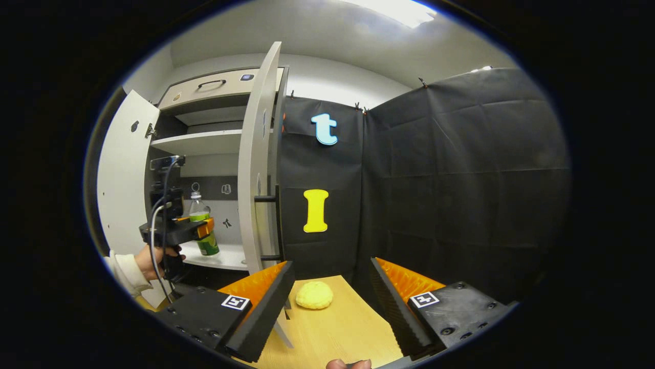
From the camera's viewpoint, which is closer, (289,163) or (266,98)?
(266,98)

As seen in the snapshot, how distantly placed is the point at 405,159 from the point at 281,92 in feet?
2.58

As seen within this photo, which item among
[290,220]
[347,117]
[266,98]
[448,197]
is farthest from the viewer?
[347,117]

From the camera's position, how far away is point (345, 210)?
1213 millimetres

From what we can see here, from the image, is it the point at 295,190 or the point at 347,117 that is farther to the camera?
the point at 347,117

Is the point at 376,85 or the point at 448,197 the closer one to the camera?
the point at 448,197

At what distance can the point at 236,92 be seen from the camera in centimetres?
38.7

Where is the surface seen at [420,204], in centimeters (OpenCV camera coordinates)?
(49.5, 9.9, 78.4)

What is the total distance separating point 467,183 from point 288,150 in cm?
106.8

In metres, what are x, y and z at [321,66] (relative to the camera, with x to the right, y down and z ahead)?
(-0.079, -1.494, 1.322)

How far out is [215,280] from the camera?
1.686ft

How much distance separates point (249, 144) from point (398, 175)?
93.6 cm

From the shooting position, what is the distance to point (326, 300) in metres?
0.56

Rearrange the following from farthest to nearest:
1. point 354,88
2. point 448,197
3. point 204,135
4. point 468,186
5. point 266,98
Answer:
point 354,88 > point 448,197 > point 468,186 > point 204,135 > point 266,98

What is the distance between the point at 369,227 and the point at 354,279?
1.943ft

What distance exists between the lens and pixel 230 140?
46.5cm

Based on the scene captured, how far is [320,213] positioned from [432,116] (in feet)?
3.31

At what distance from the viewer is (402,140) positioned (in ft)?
3.01

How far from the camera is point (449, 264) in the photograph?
0.56 meters

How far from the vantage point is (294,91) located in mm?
1132

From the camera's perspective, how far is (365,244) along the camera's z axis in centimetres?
116.9

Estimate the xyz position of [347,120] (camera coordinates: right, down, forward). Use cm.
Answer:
(16.4, -65.4, 127.7)

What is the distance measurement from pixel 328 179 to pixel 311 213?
0.999ft
